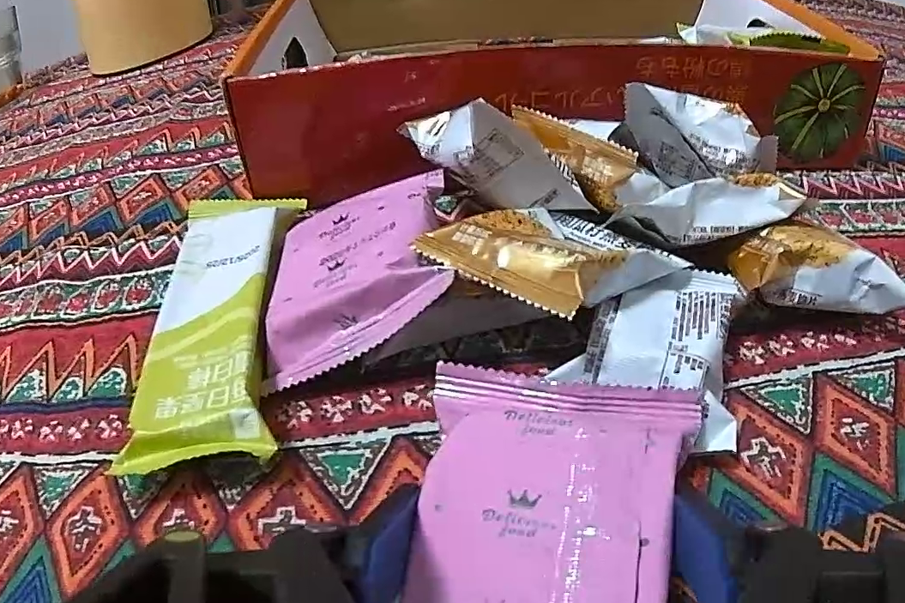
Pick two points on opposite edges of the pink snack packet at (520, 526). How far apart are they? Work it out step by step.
True span ≈ 5.6 cm
Opposite edges: (417, 513), (671, 546)
Span in pixels = √((671 − 417)² + (546 − 513)²) = 256 px
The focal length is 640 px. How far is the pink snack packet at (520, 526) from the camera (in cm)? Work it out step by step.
Depth = focal length × true span ÷ span in pixels = 640 × 5.6 ÷ 256 = 14.0 cm
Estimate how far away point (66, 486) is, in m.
0.162
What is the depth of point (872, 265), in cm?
20.7
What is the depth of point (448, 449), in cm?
15.0
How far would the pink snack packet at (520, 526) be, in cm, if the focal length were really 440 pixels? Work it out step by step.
Depth = focal length × true span ÷ span in pixels = 440 × 5.6 ÷ 256 = 9.6 cm
